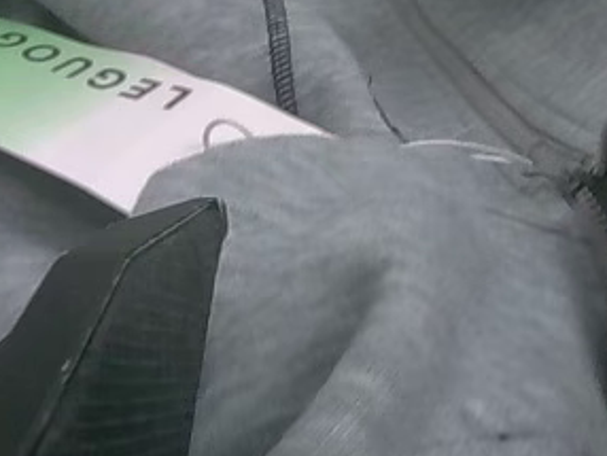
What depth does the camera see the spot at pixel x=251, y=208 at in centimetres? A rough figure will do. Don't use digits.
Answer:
Twelve centimetres.
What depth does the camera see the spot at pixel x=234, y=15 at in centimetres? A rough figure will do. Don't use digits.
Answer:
Nineteen centimetres.
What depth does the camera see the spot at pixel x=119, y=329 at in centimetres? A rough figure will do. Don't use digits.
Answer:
Seven centimetres.
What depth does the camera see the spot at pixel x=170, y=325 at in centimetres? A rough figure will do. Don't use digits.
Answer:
Nine centimetres.
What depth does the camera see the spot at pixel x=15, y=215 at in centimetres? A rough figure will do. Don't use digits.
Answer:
Sixteen centimetres.
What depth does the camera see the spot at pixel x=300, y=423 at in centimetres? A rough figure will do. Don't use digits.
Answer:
Nine centimetres.
